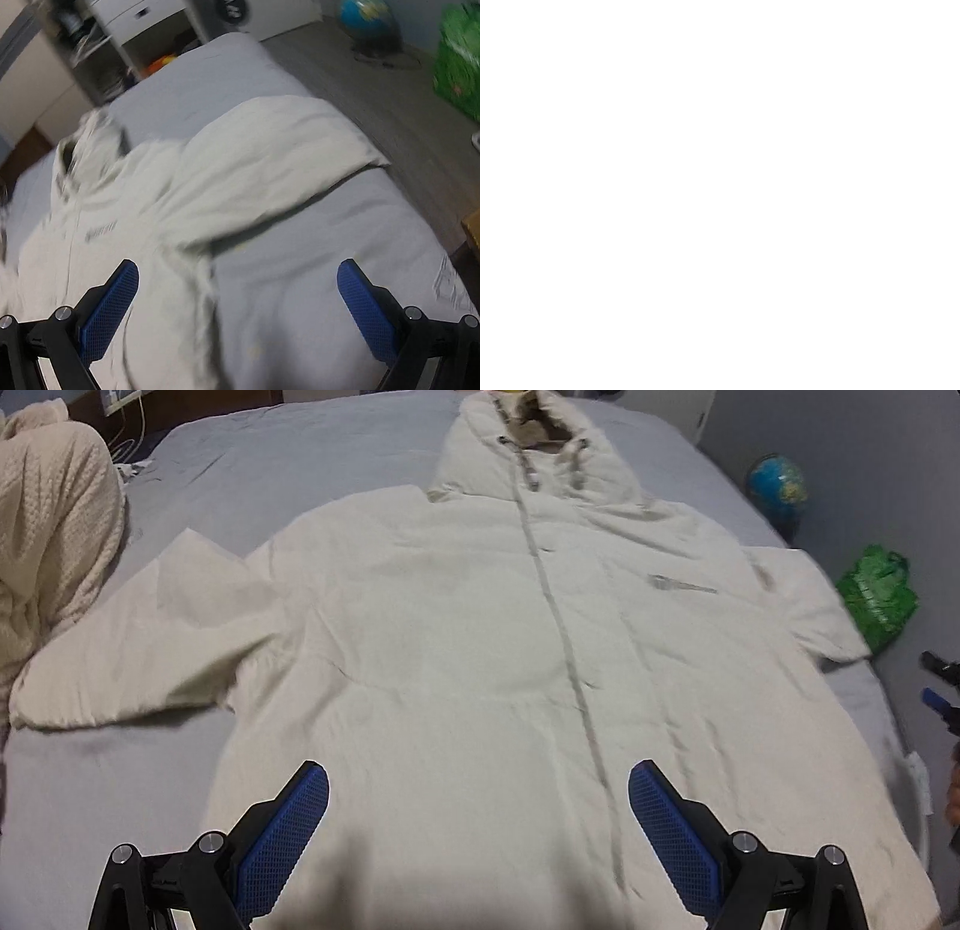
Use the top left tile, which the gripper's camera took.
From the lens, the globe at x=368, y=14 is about 795 mm away.
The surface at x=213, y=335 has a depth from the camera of 198 mm.
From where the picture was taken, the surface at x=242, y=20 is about 1569 mm away.
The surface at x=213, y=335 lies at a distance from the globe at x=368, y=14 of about 1337 mm.
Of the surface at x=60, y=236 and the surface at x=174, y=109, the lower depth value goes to the surface at x=60, y=236.
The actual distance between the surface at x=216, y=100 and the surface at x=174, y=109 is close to 119 mm.
